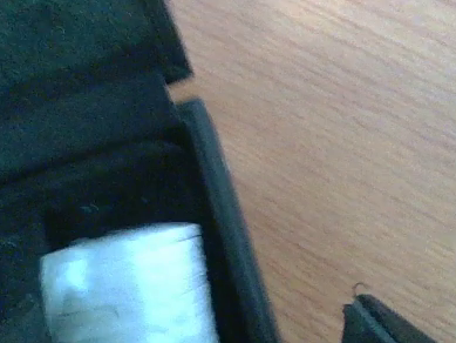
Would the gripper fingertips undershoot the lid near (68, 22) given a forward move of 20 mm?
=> Yes.
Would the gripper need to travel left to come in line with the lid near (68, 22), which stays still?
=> Yes.
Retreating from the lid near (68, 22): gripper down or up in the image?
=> Down.
